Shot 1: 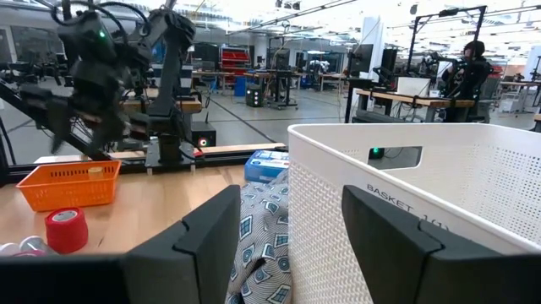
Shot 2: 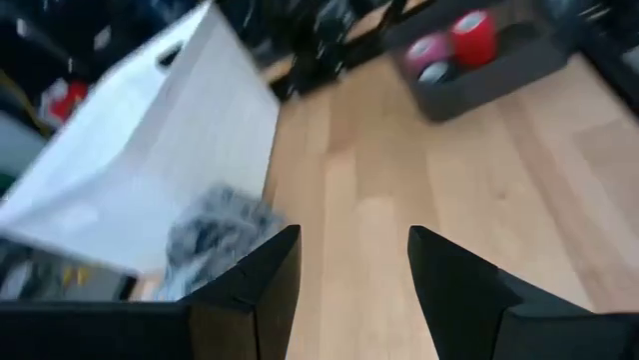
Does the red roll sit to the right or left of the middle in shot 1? Left
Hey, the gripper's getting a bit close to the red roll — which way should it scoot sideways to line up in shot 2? Right
